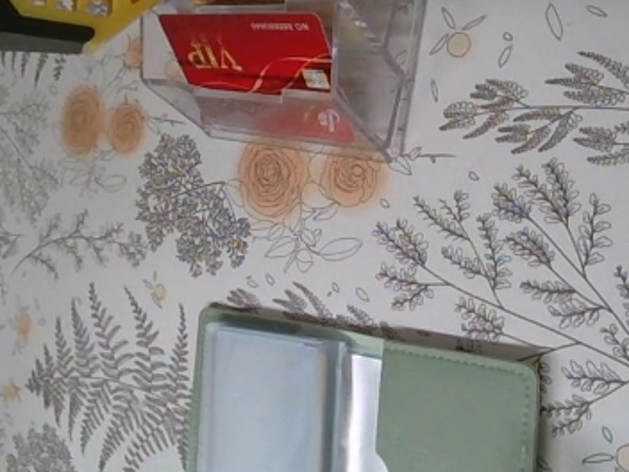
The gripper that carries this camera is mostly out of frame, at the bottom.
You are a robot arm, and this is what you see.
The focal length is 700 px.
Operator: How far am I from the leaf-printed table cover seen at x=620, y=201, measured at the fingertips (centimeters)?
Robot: 16.3
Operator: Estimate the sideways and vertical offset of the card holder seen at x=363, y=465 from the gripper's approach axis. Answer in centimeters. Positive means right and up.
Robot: +2.6, -13.5
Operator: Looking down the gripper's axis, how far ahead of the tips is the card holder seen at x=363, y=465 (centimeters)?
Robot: 12.2
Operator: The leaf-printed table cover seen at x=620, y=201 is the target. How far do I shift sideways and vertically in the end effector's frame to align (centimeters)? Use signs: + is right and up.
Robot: +10.2, -2.5
